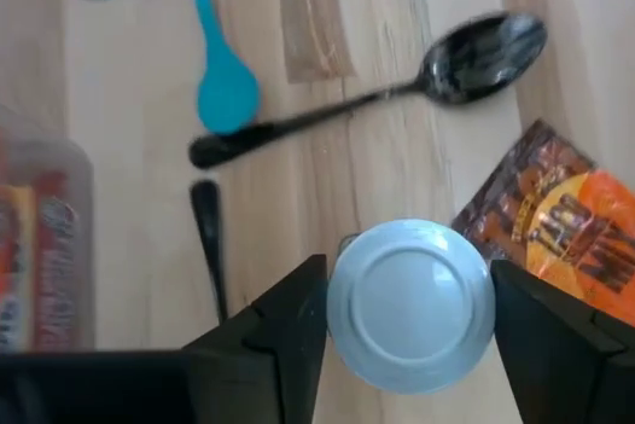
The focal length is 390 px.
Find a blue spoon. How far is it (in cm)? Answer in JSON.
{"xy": [225, 79], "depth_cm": 22.5}
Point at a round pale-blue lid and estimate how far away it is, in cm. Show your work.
Position in the image: (408, 306)
Opposite edges: (411, 219), (411, 394)
Apparent size = 394 − 219 = 175 px
True size ≈ 4.4 cm
Depth = focal length × true size / apparent size = 390 × 4.4 / 175 = 9.8 cm
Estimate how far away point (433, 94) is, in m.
0.22
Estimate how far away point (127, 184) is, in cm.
22.5
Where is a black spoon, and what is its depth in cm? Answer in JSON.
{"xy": [388, 92], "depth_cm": 22.8}
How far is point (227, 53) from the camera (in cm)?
22.9
